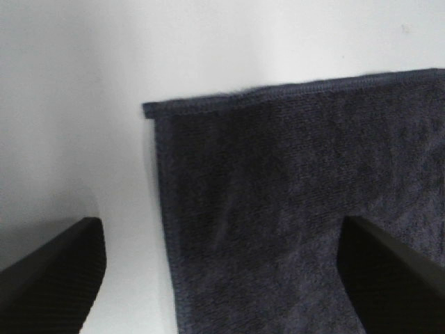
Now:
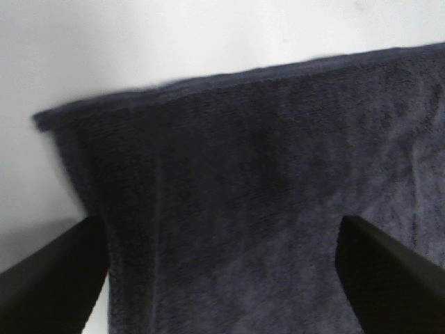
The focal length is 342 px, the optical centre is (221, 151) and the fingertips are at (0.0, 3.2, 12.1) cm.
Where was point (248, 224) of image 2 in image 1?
[305, 220]
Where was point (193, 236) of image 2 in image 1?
[262, 227]
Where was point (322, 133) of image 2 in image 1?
[370, 142]
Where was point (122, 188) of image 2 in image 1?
[207, 179]
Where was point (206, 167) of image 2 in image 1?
[275, 166]
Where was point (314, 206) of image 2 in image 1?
[360, 208]
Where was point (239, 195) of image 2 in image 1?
[300, 193]
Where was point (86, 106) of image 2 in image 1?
[187, 105]
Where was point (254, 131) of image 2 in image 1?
[315, 136]
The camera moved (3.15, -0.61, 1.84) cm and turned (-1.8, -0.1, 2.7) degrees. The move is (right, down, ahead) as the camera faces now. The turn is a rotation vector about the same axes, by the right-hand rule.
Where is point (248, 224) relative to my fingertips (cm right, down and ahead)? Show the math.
Same point in image 1: (305, 220)
Lens distortion: small
Corrected for the turn = (305, 220) rotated by (1.8, 0.1, -2.7) degrees = (308, 205)
Shift in x = 308 - 248 = 60 px
Pixels from centre = 308 - 221 = 87 px
Depth = (focal length · move right - pixels from centre · move ahead) / shift = (342 · 3.15 - 87 · 1.84) / 60 = (1077.3 - 160.08) / 60 = 917.22 / 60 = 15.3 cm
Right of the camera = (x - centre x) · depth / focal length = (248 - 221) · 15.3 / 342 = 1.2 cm
Down from the camera = (y - centre y) · depth / focal length = (224 - 151) · 15.3 / 342 = 3.3 cm
Offset = (right, down, depth) - fingertips = (1.2, 3.3, 15.3) - (0.0, 3.2, 12.1) = (1.2, 0.1, 3.2) cm
Would the fingertips close on that exact spot? no
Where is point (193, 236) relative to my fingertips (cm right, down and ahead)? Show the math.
Same point in image 1: (262, 227)
Lens distortion: small
Corrected for the turn = (262, 227) rotated by (1.8, 0.1, -2.7) degrees = (266, 214)
Shift in x = 266 - 193 = 73 px
Pixels from centre = 266 - 221 = 45 px
Depth = (focal length · move right - pixels from centre · move ahead) / shift = (342 · 3.15 - 45 · 1.84) / 73 = (1077.3 - 82.8) / 73 = 994.5 / 73 = 13.6 cm
Right of the camera = (x - centre x) · depth / focal length = (193 - 221) · 13.6 / 342 = -1.1 cm
Down from the camera = (y - centre y) · depth / focal length = (236 - 151) · 13.6 / 342 = 3.4 cm
Offset = (right, down, depth) - fingertips = (-1.1, 3.4, 13.6) - (0.0, 3.2, 12.1) = (-1.1, 0.2, 1.5) cm
Would the fingertips close on that exact spot? maybe
